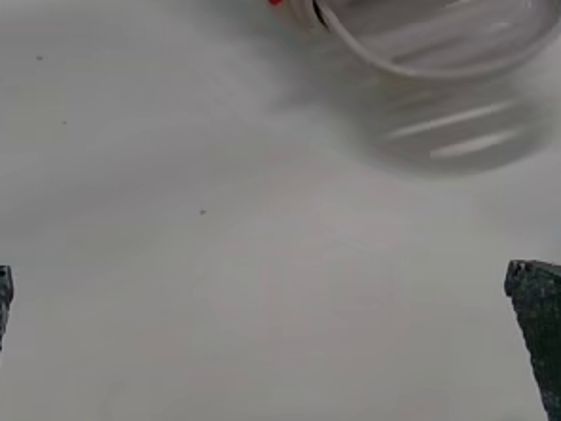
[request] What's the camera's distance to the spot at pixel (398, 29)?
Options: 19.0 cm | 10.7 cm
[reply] 19.0 cm
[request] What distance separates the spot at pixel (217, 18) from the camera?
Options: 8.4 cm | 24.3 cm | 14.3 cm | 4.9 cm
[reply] 24.3 cm
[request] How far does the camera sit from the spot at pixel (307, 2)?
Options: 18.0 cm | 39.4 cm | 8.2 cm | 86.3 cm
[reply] 18.0 cm
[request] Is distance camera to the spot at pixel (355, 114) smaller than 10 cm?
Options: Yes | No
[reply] No
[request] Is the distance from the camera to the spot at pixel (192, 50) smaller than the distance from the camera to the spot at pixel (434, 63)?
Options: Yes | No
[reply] No
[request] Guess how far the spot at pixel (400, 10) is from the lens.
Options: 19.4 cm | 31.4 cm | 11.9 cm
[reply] 19.4 cm
